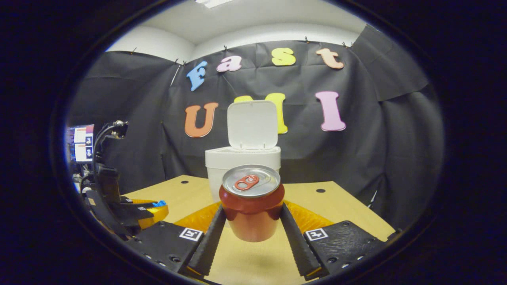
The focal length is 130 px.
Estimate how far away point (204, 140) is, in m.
0.890
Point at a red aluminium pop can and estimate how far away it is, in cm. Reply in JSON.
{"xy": [252, 191], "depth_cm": 9.8}
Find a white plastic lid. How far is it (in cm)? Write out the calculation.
Position in the image: (252, 119)
Endpoints: (227, 124), (277, 124)
Apparent size = 277 - 227 = 50 px
Actual size ≈ 19.4 cm
Distance = focal length * actual size / apparent size = 130 * 19.4 / 50 = 50.4 cm
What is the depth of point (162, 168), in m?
0.920
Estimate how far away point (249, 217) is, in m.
0.094
